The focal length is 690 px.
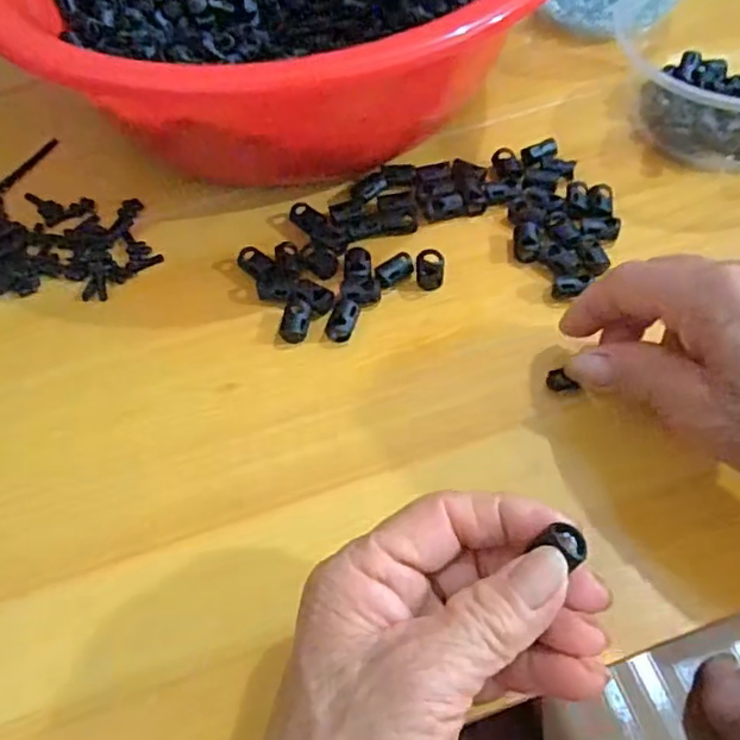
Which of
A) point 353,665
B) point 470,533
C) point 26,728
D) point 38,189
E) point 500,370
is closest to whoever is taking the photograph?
point 353,665

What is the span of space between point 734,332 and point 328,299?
0.606 feet

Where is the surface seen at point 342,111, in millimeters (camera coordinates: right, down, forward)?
(-14, -131, 348)

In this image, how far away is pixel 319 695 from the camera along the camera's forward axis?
0.191m

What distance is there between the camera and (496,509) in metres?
0.223

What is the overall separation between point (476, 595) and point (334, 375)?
0.469 feet

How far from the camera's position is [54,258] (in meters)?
0.378

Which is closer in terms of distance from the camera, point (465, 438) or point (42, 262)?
point (465, 438)

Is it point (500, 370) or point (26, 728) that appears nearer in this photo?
point (26, 728)

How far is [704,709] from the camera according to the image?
0.651 meters

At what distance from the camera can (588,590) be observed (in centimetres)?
21.4

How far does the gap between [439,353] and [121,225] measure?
19.5 cm

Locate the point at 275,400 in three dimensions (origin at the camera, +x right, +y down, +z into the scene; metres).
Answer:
(-0.043, 0.014, 0.313)

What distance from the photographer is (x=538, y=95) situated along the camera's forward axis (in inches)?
16.89

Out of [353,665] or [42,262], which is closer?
[353,665]

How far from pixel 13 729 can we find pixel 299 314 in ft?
0.680

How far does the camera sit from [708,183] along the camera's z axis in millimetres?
376

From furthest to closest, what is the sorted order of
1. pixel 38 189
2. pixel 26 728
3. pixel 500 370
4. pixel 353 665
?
pixel 38 189 > pixel 500 370 > pixel 26 728 > pixel 353 665

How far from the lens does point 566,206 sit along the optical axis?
0.366 meters

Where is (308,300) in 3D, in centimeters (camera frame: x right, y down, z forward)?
(-3.1, -3.5, 34.4)

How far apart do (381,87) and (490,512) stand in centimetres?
23.2

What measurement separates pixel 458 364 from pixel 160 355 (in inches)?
5.72

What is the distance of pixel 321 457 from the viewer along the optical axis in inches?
11.84
